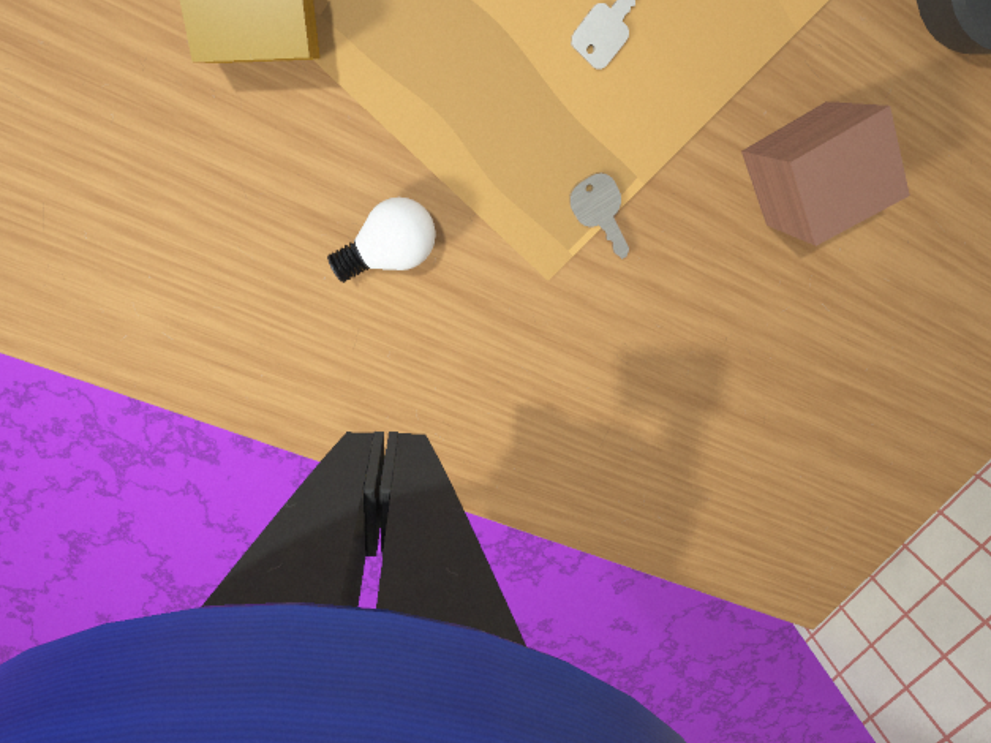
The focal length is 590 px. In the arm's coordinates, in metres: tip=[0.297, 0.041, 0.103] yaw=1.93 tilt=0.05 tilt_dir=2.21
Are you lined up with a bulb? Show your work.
Bulb: at (388, 241)
Going straight down, the gripper lands at: (399, 248)
Gap right in the image ~ -0.005 m
Gap up in the image ~ 0.003 m
Image right, in the arm's axes = (cos(yaw), sin(yaw)) = (cos(1.93), sin(1.93)) = (-0.352, 0.936)
Image up, in the arm's axes = (-sin(yaw), cos(yaw)) = (-0.936, -0.352)
Move = gap right * image right + gap up * image up = -0.005 * (-0.352, 0.936) + 0.003 * (-0.936, -0.352) = (-0.001, -0.006) m
New position = tip + move = (0.297, 0.041) + (-0.001, -0.006) = (0.296, 0.035) m
Distance to move = sqrt((-0.001)**2 + (-0.006)**2) = 0.006 m
Lined up (within 0.02 m)? 0.006 < 0.02, so yes
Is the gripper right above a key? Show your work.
Key: at (599, 207)
Going straight down, the gripper lands at: (399, 248)
Gap right in the image ~ 0.105 m
Gap up in the image ~ 0.015 m
Image right, in the arm's axes = (cos(yaw), sin(yaw)) = (cos(1.93), sin(1.93)) = (-0.352, 0.936)
Image up, in the arm's axes = (-sin(yaw), cos(yaw)) = (-0.936, -0.352)
Move = gap right * image right + gap up * image up = 0.105 * (-0.352, 0.936) + 0.015 * (-0.936, -0.352) = (-0.051, 0.093) m
New position = tip + move = (0.297, 0.041) + (-0.051, 0.093) = (0.246, 0.134) m
Distance to move = sqrt((-0.051)**2 + 0.093**2) = 0.106 m
Lined up (within 0.02 m)? 0.106 >= 0.02, so no
